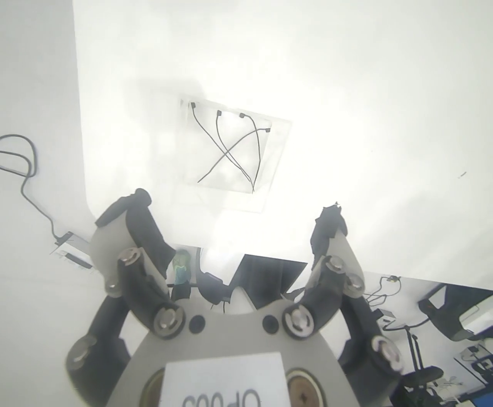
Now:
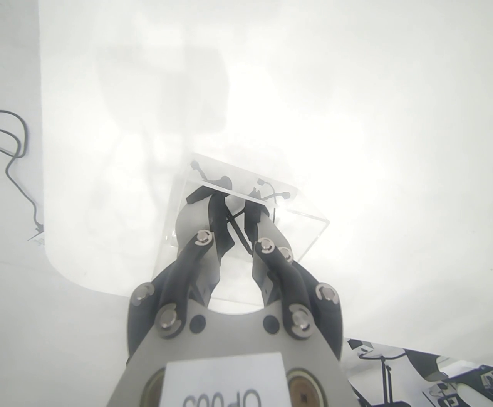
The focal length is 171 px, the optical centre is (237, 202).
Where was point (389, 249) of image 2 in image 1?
[363, 168]
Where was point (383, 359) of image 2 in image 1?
[408, 328]
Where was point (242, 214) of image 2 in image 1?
[234, 148]
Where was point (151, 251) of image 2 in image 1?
[169, 193]
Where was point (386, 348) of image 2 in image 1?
[409, 317]
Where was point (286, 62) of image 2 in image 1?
[245, 12]
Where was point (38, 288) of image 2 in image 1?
[66, 299]
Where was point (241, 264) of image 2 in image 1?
[242, 198]
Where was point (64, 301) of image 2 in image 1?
[92, 309]
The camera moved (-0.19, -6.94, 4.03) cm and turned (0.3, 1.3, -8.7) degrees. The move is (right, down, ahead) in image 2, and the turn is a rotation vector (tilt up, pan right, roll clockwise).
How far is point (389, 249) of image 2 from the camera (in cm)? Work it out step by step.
In image 1: (363, 168)
Lens distortion: small
Without the rotation = (363, 168) rotated by (-0.3, -1.3, 8.7) degrees = (361, 188)
Disparity in y = 188 - 249 = -61 px
Pixels from centre = 188 - 202 = -14 px
Depth = (focal length × move down - pixels from centre × move ahead) / disparity = (171 × (-6.94) - (-14) × 4.03) / (-61) = (-1186.74 - (-56.42)) / (-61) = -1130.32 / (-61) = 18.5 cm
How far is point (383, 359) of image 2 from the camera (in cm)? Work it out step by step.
In image 1: (408, 328)
Lens distortion: small
Without the rotation = (408, 328) rotated by (-0.3, -1.3, 8.7) degrees = (381, 351)
Disparity in y = 351 - 359 = -8 px, too small to triangulate
Depth ≈ 217.4 cm
